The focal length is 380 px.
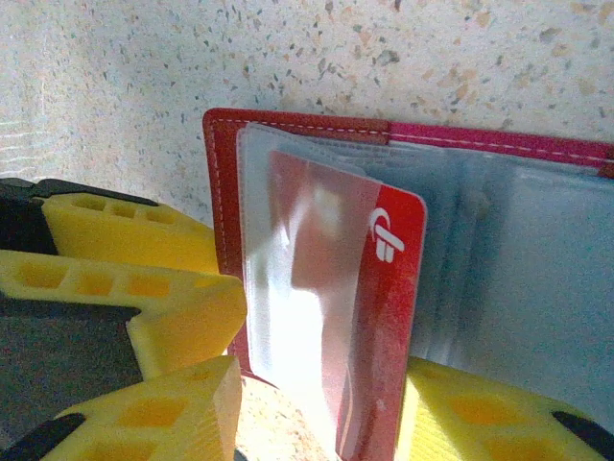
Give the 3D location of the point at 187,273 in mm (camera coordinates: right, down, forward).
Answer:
(-34, 11, 107)

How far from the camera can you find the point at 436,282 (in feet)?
0.29

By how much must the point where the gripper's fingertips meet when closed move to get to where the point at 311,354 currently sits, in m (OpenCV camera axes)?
(0.000, 0.003, 0.025)

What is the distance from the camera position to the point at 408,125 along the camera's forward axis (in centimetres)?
9.0

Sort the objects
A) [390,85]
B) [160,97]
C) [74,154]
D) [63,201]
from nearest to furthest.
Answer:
[390,85]
[63,201]
[160,97]
[74,154]

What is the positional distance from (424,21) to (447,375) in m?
0.08

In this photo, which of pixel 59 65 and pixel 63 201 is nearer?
pixel 63 201

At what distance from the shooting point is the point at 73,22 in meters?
0.20

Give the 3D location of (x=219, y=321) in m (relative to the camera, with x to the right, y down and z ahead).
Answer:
(-0.025, 0.024, 0.105)

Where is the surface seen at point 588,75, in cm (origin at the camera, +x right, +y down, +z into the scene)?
(5.1, -2.9, 6.7)

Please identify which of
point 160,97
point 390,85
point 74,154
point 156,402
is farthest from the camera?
point 74,154

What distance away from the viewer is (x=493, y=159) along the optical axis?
0.08 metres

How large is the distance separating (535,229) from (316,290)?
2.24 inches

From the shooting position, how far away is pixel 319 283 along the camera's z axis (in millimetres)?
105

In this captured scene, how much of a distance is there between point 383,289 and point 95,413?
6.0cm

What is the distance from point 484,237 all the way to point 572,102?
3.0cm

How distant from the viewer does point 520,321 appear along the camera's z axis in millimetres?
81

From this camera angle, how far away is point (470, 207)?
3.19 inches

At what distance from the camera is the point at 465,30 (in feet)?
0.26

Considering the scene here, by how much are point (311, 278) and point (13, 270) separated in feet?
0.23

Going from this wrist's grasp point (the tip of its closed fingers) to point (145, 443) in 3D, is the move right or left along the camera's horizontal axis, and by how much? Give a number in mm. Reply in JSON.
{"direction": "left", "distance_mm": 27}

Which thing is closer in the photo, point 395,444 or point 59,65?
point 395,444

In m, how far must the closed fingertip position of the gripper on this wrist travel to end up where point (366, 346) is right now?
0.01

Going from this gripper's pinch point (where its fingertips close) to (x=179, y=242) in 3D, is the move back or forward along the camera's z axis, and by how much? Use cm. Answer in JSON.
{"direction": "forward", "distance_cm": 3.7}

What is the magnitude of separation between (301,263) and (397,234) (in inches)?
1.51

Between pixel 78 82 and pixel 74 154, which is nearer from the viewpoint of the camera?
pixel 78 82

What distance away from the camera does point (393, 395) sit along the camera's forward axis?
87 millimetres
